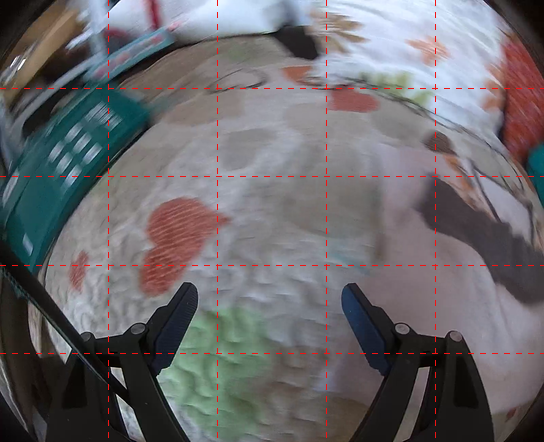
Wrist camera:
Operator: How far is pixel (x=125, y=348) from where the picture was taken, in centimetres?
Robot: roughly 5.3 cm
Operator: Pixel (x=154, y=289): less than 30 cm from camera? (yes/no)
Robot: yes
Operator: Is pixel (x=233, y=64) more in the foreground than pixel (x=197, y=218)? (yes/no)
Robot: no
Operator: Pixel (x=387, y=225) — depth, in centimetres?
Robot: roughly 16.3 cm
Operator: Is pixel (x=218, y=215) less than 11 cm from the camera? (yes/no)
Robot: no
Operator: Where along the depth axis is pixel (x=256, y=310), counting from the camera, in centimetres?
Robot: roughly 13.0 cm
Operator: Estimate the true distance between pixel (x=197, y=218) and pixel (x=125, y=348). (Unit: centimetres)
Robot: roughly 12.7 cm
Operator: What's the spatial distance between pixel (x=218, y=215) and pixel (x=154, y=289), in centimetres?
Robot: roughly 8.0 cm
